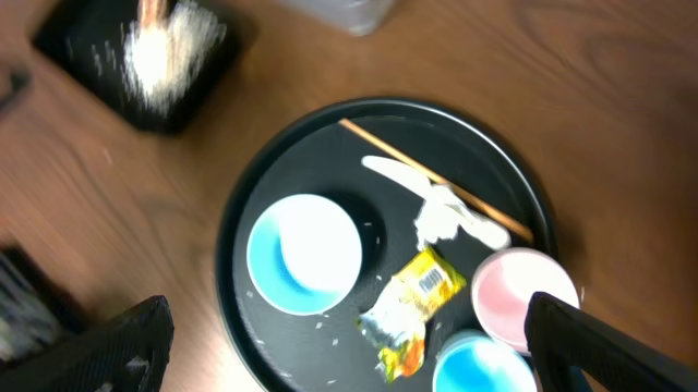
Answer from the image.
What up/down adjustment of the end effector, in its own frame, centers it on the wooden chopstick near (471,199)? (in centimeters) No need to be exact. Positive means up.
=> -9
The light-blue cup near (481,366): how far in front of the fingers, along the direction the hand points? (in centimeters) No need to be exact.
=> 13
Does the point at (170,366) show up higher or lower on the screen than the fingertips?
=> lower
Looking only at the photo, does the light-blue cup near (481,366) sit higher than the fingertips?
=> no
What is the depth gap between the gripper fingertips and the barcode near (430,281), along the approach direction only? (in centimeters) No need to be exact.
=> 21
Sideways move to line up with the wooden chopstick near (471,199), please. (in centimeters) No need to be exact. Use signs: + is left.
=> -13
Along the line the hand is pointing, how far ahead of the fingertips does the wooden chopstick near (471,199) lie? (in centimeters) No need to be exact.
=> 26
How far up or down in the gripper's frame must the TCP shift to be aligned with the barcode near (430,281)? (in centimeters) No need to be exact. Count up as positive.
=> -15
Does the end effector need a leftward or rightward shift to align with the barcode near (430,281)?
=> right
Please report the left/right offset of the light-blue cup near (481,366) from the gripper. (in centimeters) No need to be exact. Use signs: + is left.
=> -11
